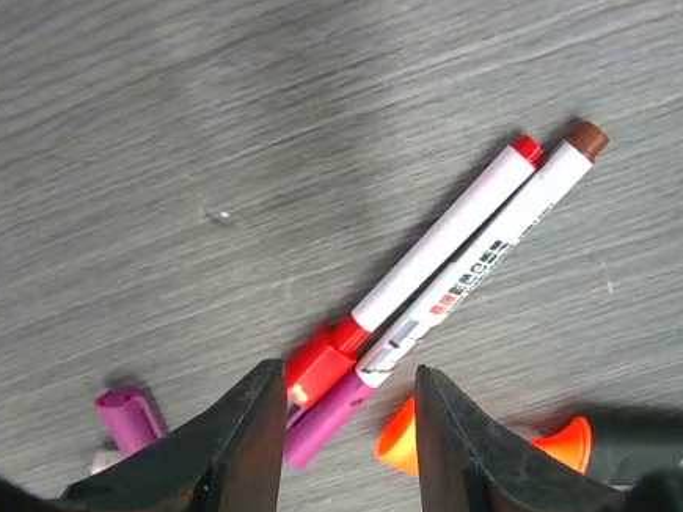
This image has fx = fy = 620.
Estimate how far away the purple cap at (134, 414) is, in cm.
19.4
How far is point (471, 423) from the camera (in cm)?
10.2
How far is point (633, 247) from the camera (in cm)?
18.7
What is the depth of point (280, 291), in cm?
18.9
